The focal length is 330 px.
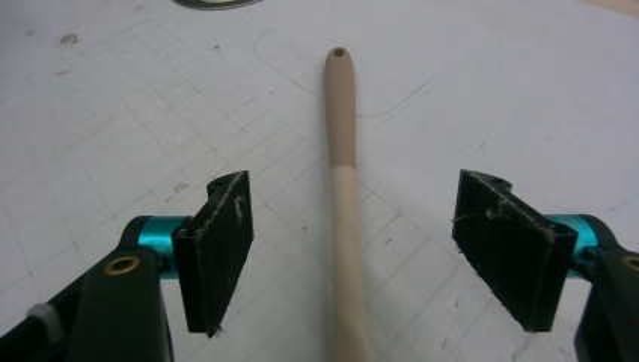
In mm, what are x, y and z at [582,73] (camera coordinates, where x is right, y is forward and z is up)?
(183, 227, 75)

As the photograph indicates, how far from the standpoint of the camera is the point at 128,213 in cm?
19.4

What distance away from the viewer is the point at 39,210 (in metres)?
0.200

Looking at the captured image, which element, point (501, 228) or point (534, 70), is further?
point (534, 70)

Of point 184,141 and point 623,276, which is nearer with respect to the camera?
point 623,276

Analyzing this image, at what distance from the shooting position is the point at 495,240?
3.22 inches

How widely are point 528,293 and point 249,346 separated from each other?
0.119m

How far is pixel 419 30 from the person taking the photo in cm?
27.1

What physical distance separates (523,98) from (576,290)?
0.128 meters

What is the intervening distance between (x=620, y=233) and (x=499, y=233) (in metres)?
0.133

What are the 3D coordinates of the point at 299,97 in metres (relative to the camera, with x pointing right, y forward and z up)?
(-0.015, 0.238, 0.060)

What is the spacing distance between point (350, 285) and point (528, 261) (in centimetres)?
9.2

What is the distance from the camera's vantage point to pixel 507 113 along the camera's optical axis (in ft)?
0.694

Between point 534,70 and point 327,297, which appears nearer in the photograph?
point 327,297

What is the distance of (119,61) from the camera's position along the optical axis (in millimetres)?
285

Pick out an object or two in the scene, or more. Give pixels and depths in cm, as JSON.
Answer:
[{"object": "handle", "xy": [342, 187], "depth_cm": 18.0}]

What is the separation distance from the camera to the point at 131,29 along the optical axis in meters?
0.314

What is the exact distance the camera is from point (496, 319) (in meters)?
0.145
